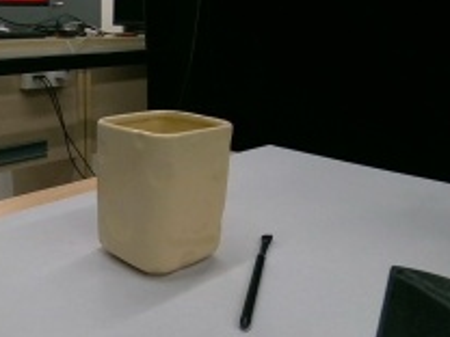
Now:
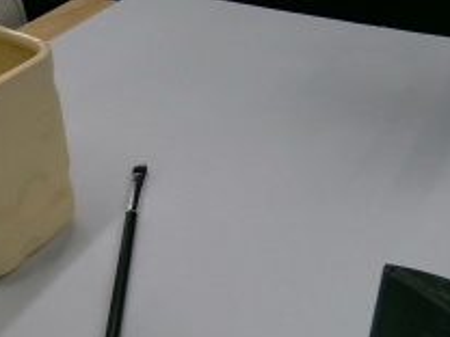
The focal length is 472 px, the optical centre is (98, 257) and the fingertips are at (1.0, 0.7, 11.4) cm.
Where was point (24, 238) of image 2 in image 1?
[186, 249]
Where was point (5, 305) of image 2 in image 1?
[160, 292]
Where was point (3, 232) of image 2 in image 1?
[174, 237]
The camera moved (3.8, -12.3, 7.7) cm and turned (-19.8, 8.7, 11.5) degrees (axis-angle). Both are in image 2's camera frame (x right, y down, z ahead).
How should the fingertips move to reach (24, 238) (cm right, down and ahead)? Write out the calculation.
Match in image 1: (186, 249)
Lens distortion: small
Corrected for the turn = (186, 249) rotated by (19.8, -8.7, -11.5) degrees = (96, 69)
Disparity in y = 69 - 238 = -169 px
Pixels from centre = 69 - 257 = -188 px
Depth = (focal length * move down - pixels from centre * move ahead) / disparity = (472 * (-12.3) - (-188) * 7.7) / (-169) = (-5805.6 - (-1447.6)) / (-169) = -4358 / (-169) = 25.8 cm
Right of the camera = (x - centre x) * depth / focal length = (24 - 98) * 25.8 / 472 = -4.0 cm
Down from the camera = (y - centre y) * depth / focal length = (238 - 257) * 25.8 / 472 = -1.0 cm
Offset = (right, down, depth) - fingertips = (-4.0, -1.0, 25.8) - (1.0, 0.7, 11.4) = (-5.0, -1.7, 14.4) cm
Between the fingers? no
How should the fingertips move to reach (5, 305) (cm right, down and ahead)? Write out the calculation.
Match in image 1: (160, 292)
Lens distortion: small
Corrected for the turn = (160, 292) rotated by (19.8, -8.7, -11.5) degrees = (78, 120)
Disparity in y = 120 - 305 = -185 px
Pixels from centre = 120 - 257 = -137 px
Depth = (focal length * move down - pixels from centre * move ahead) / disparity = (472 * (-12.3) - (-137) * 7.7) / (-185) = (-5805.6 - (-1054.9)) / (-185) = -4750.7 / (-185) = 25.7 cm
Right of the camera = (x - centre x) * depth / focal length = (5 - 98) * 25.7 / 472 = -5.1 cm
Down from the camera = (y - centre y) * depth / focal length = (305 - 257) * 25.7 / 472 = 2.6 cm
Offset = (right, down, depth) - fingertips = (-5.1, 2.6, 25.7) - (1.0, 0.7, 11.4) = (-6.1, 1.9, 14.3) cm
Between the fingers? no
